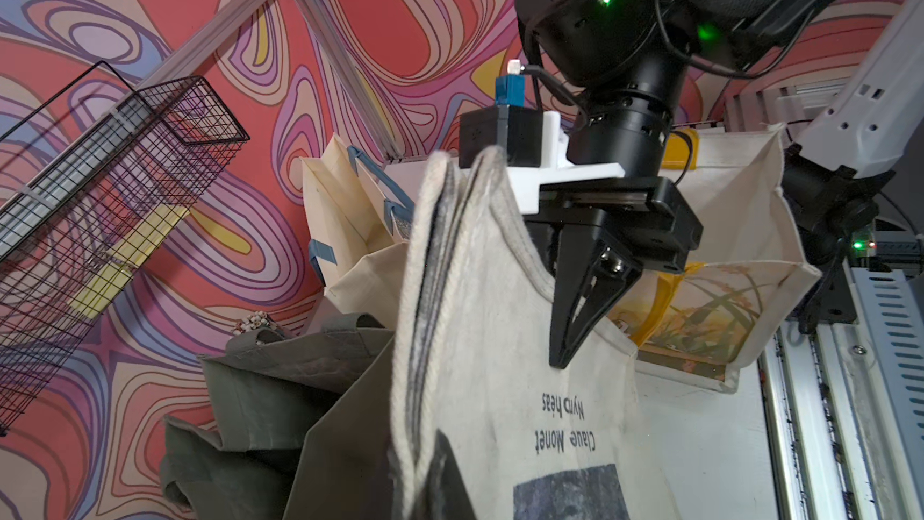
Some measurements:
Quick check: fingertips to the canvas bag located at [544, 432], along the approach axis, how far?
4.7 cm
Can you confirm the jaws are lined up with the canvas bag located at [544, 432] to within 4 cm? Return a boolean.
false
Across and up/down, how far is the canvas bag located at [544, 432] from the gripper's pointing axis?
right 5.9 cm, down 5.1 cm
